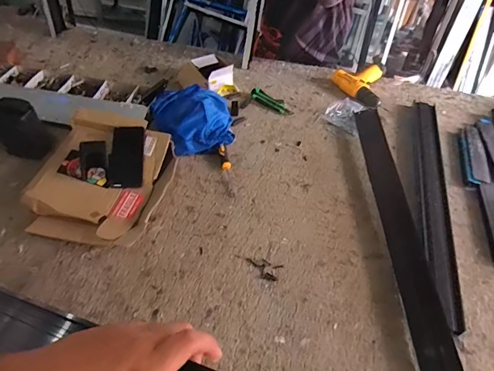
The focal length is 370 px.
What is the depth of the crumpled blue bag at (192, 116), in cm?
102.8
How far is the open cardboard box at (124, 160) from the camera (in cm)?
86.3
